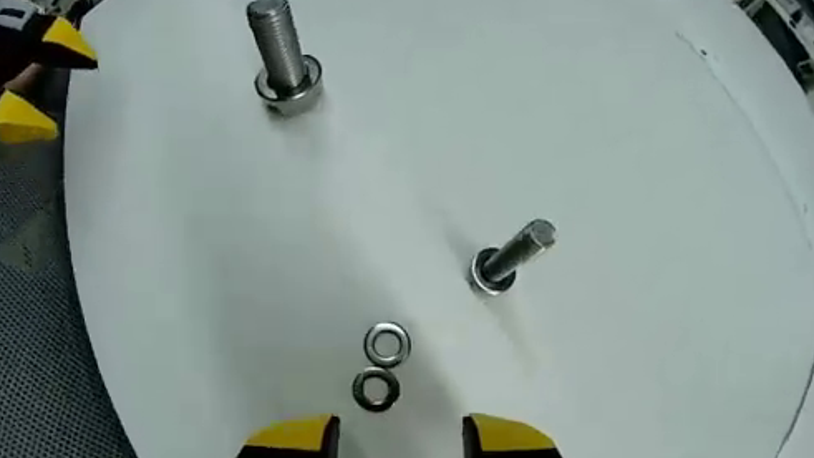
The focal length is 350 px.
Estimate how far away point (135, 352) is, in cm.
14.3
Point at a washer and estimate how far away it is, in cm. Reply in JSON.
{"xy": [393, 329], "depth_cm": 14.5}
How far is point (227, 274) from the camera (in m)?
0.15
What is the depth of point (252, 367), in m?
0.14
